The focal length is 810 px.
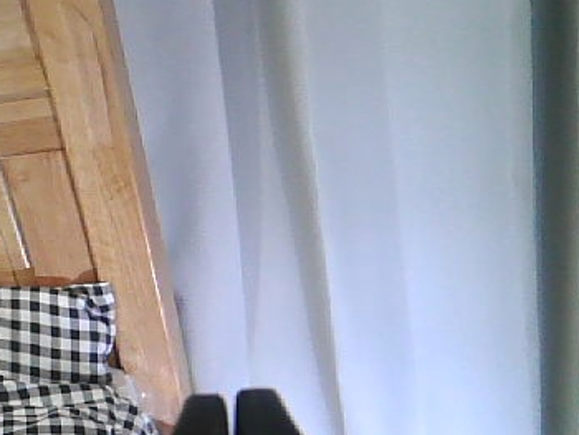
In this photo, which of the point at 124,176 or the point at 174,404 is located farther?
the point at 174,404

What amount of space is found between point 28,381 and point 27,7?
354 millimetres

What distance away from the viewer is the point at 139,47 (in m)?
0.847

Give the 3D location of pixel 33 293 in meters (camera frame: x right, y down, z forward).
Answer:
(-0.260, 0.077, 0.816)

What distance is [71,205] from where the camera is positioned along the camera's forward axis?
31.15 inches

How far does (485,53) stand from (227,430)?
0.784 metres

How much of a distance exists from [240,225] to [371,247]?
150mm

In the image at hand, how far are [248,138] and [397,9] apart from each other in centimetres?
20.2

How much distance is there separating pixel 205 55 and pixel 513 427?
1.840 feet

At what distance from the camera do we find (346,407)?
930mm

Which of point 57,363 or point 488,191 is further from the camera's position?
point 488,191

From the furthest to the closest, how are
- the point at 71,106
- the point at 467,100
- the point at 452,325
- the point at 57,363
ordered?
the point at 452,325, the point at 467,100, the point at 57,363, the point at 71,106

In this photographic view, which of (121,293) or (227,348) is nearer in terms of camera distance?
(121,293)

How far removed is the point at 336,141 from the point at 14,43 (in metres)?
0.323

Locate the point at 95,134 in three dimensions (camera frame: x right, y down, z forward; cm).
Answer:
(-17.9, -7.6, 74.8)

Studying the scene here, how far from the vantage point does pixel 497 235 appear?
35.66 inches

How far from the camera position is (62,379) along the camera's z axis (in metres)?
0.798

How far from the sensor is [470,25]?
0.828 meters

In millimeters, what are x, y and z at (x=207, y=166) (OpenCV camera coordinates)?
(-91, -57, 906)

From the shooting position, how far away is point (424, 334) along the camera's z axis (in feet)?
3.122

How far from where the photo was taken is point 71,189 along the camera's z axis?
0.783m

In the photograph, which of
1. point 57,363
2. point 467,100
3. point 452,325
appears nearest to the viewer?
point 57,363

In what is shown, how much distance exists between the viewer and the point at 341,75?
2.690 ft
